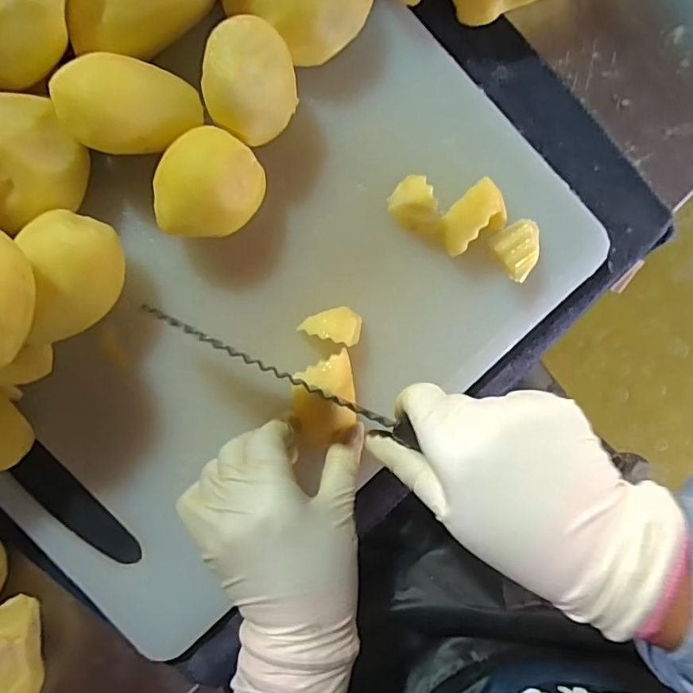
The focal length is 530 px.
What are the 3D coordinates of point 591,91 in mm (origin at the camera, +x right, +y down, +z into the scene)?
(156, -162, 335)

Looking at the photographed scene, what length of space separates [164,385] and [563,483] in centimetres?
23.5

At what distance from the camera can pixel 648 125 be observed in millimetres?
337

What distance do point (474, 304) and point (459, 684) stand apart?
238 millimetres

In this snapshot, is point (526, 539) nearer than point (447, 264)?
Yes

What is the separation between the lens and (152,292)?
0.319 metres

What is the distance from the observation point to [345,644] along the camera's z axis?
0.258 m

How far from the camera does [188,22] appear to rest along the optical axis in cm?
28.1

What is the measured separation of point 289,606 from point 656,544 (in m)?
0.164

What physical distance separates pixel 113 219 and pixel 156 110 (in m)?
0.074

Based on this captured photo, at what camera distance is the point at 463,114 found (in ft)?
1.040

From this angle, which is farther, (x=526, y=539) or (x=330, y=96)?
(x=330, y=96)

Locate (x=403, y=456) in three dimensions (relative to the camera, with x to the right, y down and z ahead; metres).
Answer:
(0.028, 0.054, 0.257)

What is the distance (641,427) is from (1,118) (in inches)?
36.39

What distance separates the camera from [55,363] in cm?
31.1

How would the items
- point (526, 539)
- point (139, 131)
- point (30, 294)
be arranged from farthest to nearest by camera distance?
point (139, 131)
point (30, 294)
point (526, 539)

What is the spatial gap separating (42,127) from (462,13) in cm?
24.5

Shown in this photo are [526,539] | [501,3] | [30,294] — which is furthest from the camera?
[501,3]

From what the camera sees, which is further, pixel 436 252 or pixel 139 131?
pixel 436 252

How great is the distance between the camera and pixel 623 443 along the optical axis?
0.863 meters

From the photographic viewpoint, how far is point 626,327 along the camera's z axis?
33.65 inches

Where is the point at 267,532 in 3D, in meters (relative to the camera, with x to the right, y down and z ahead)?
(-0.037, 0.088, 0.249)

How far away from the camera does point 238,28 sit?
26.3cm
